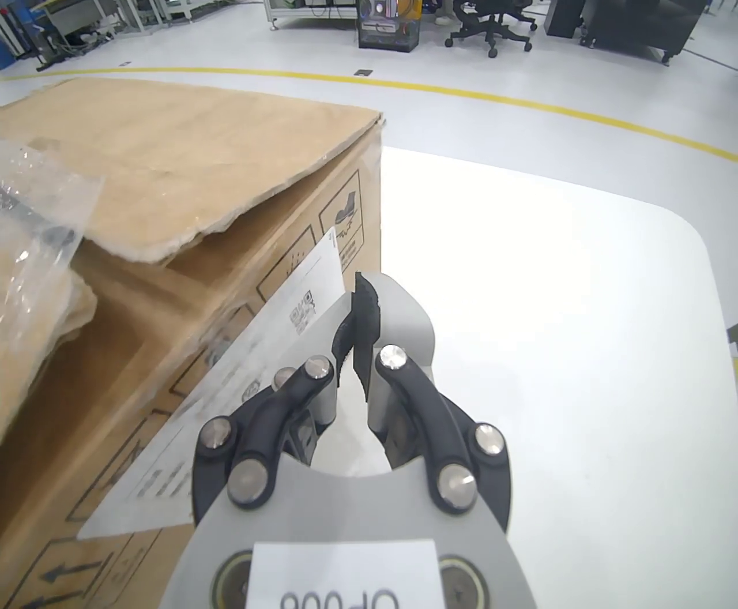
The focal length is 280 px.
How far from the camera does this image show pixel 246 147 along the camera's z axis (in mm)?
112

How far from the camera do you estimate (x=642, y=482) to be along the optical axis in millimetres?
170

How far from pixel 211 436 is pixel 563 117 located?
2.17m

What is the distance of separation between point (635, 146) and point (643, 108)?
545 mm

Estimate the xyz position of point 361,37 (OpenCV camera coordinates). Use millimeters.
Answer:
(25, -2110, 2138)

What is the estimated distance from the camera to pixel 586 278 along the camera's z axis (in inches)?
10.07

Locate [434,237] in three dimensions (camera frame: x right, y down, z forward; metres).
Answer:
(0.081, -0.063, 0.296)

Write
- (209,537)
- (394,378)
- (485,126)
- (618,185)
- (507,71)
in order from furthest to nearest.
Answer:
1. (507,71)
2. (485,126)
3. (618,185)
4. (394,378)
5. (209,537)

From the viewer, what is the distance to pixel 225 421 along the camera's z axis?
0.07 meters

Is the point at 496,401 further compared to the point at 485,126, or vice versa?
the point at 485,126

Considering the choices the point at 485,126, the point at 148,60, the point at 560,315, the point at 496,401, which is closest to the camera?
the point at 496,401

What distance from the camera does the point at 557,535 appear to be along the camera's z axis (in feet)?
0.53

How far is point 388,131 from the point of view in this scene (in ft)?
4.98

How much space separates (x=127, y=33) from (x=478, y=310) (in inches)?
224.99

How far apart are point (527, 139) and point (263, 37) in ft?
9.07

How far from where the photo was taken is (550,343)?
22.7cm

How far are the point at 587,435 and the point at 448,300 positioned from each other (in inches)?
5.69

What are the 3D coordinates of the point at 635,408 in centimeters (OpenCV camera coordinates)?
(21.2, 8.6, 19.4)

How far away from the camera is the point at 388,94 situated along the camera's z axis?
174.3 cm

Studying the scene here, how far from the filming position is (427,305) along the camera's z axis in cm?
25.4

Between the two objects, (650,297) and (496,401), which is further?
(650,297)

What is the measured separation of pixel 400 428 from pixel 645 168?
1949mm

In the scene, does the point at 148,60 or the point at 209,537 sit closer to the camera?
the point at 209,537
